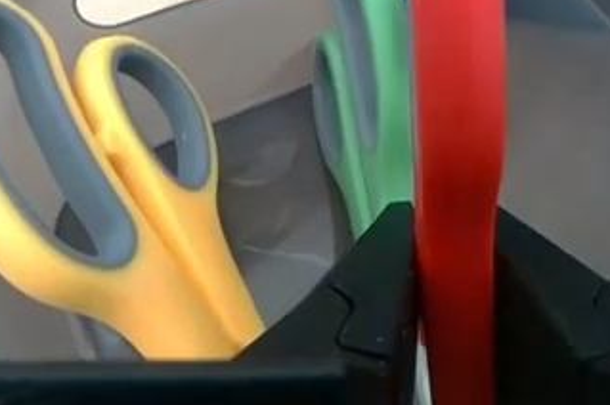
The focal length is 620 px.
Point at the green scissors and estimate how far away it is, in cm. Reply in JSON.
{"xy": [368, 100], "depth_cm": 14.1}
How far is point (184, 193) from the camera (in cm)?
13.6
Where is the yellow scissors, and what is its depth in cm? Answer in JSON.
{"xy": [79, 195], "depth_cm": 11.8}
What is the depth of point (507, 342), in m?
0.082
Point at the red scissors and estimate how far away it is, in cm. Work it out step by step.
Position in the image: (448, 69)
Edges: (414, 109), (506, 106)
Span in the image = sqrt((506 - 414)^2 + (109 - 106)^2) = 92 px
Actual span ≈ 1.0 cm
Distance from the camera = focal length * actual span / span in the image = 620 * 1.0 / 92 = 6.7 cm
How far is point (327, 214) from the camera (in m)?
0.191
